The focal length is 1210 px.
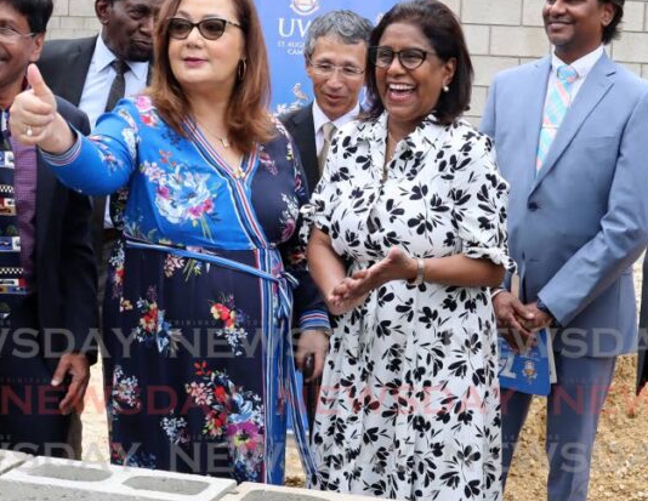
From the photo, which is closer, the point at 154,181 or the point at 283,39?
the point at 154,181

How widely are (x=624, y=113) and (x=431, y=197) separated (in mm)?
1056

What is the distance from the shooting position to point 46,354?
336 centimetres

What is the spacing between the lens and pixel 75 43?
4.32 metres

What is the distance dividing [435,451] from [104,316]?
945 millimetres

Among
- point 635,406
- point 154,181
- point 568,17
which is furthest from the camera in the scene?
point 635,406

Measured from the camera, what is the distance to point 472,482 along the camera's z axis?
3.18m

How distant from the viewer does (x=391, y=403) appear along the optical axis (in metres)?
3.20

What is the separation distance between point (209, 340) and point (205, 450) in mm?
287

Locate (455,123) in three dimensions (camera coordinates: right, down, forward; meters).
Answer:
(0.36, -0.35, 3.30)

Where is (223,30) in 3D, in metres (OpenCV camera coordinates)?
(-0.26, -0.57, 3.15)

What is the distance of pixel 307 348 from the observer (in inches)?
134

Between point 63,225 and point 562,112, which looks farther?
point 562,112

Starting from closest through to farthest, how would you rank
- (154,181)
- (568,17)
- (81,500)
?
(81,500) < (154,181) < (568,17)

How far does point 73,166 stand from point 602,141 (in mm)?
1793

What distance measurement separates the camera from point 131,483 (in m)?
2.61

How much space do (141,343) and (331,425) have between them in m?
0.56

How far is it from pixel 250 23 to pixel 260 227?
545 millimetres

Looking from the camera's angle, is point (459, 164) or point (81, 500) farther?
point (459, 164)

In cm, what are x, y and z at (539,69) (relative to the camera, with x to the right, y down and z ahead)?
(73, -61, 409)

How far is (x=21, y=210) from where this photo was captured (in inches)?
131

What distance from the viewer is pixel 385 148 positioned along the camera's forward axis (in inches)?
129

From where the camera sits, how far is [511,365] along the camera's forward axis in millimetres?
3933
